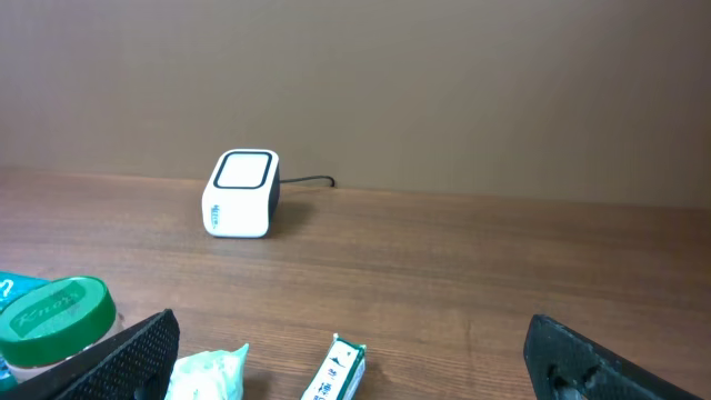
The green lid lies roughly 25.0 cm from the fingertips.
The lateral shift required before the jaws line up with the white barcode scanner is 15.1 cm to the left.
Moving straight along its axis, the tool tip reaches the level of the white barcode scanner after 36.4 cm.
